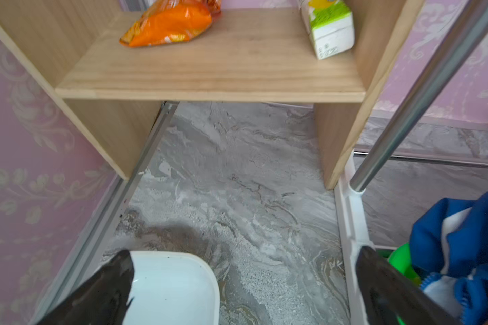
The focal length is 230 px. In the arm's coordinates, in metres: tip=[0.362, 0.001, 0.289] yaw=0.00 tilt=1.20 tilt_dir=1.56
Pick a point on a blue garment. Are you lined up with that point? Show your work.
Blue garment: pixel (484, 255)
Going straight down, the gripper lands at: (241, 320)
Offset right in the picture ~ 0.233 m
Offset up in the picture ~ 0.035 m
Picture right, in the arm's axes = (cos(yaw), sin(yaw)) = (cos(0.00), sin(0.00)) = (1.000, 0.000)
Picture up, in the arm's axes = (-sin(yaw), cos(yaw)) = (0.000, 1.000)
Move = offset right * picture right + offset up * picture up = 0.233 * (1.000, 0.000) + 0.035 * (0.000, 1.000) = (0.233, 0.035) m
New position = tip + move = (0.362, 0.001) + (0.233, 0.035) = (0.595, 0.036) m
Length of the move = sqrt(0.233**2 + 0.035**2) = 0.236 m
Lined up (within 0.02 m)? 0.236 >= 0.02, so no
